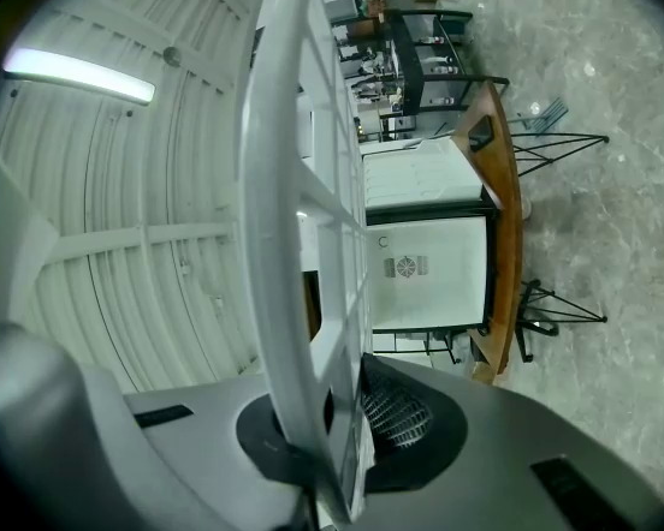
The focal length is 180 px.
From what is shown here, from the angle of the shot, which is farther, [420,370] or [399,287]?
[399,287]

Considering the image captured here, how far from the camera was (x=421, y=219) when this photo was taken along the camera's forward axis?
1.607ft

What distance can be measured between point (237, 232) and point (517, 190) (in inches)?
83.64

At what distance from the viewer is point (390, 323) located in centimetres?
64.5

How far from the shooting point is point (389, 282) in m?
0.78

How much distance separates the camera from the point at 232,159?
1.72 meters

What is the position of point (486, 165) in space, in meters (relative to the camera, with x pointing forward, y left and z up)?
(0.431, -0.505, 0.341)

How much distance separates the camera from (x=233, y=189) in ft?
5.82

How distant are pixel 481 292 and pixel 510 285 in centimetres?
11.5

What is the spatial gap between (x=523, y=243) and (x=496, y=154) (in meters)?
0.29

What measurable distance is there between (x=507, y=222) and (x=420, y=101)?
57.76 inches

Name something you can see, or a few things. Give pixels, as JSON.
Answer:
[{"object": "shelf", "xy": [290, 245]}]

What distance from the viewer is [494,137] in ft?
1.13

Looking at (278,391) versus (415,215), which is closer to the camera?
(278,391)

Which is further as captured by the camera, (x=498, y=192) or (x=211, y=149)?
(x=211, y=149)

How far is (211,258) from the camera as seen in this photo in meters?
1.74

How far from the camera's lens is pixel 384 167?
24.57 inches

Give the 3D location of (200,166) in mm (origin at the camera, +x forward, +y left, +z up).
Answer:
(1579, 1399, 1019)
